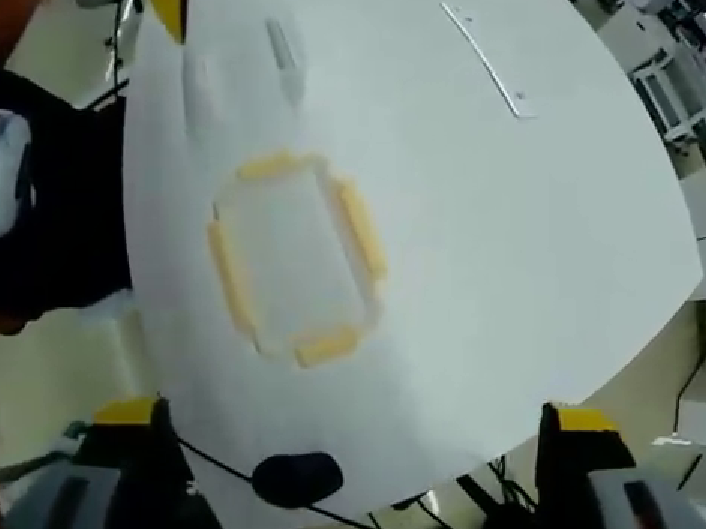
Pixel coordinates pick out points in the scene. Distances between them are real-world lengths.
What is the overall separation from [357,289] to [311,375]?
0.334 ft

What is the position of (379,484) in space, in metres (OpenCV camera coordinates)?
(0.032, 0.252, 0.298)

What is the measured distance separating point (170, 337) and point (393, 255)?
26.3cm

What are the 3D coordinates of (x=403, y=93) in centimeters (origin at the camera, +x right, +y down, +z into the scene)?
(6.9, -23.2, 38.0)

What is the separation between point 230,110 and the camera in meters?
0.346

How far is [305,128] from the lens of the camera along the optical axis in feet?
1.159

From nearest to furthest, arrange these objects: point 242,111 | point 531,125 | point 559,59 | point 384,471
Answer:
point 384,471
point 242,111
point 531,125
point 559,59

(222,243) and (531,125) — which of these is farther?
(531,125)

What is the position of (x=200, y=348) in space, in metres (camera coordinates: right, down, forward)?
(-0.162, 0.089, 0.299)

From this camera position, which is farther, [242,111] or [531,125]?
[531,125]

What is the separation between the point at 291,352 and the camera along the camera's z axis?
12.24 inches

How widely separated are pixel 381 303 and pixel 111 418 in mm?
283

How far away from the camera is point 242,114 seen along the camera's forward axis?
34.7 centimetres

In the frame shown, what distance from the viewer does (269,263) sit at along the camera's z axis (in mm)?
323

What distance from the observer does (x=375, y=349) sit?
32.2cm

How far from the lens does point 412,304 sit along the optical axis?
33.5cm

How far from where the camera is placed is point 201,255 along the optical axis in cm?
31.5

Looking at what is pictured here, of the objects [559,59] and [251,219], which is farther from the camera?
[559,59]

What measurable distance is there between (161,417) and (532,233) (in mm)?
429

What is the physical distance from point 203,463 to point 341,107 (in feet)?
1.512

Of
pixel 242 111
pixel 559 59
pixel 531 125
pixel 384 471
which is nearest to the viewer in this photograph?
pixel 384 471

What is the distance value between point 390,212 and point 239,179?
17.6 centimetres

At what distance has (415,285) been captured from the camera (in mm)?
339
